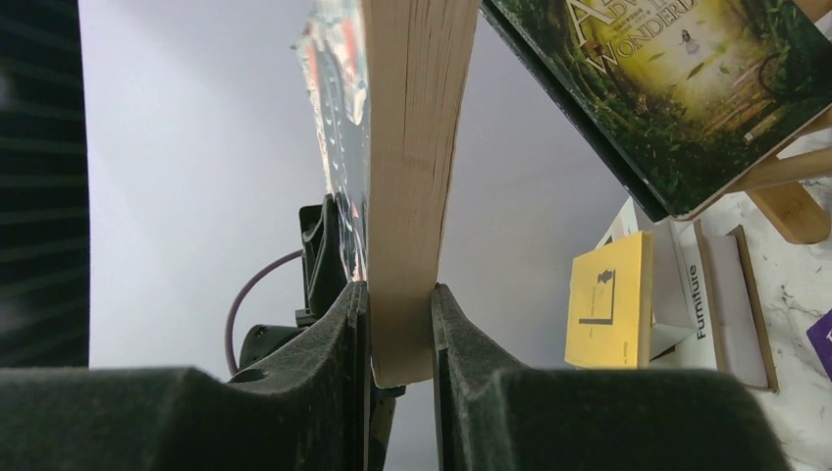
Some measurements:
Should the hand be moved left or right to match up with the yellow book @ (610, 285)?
Right.
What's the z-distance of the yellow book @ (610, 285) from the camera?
46.8 centimetres.
